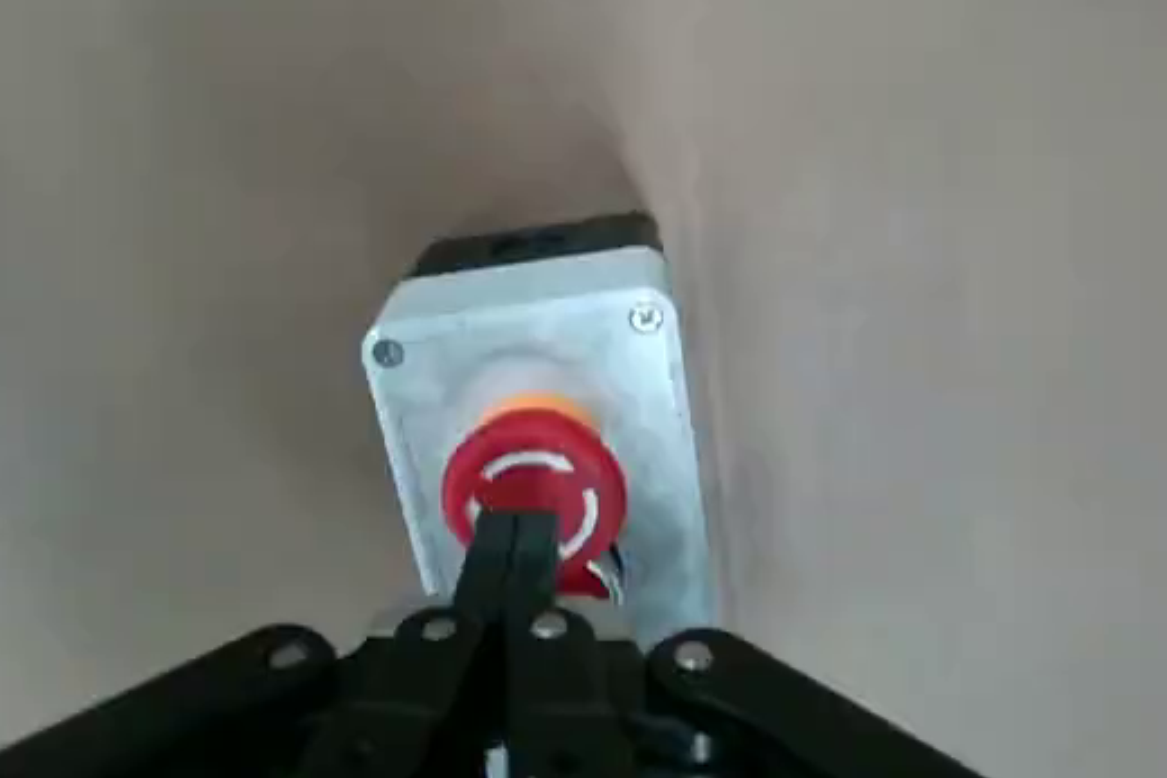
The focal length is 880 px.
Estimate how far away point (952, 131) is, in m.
0.240
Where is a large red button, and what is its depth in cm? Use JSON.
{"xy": [531, 459], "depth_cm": 18.4}
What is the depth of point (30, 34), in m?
0.243
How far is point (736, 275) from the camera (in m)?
0.257
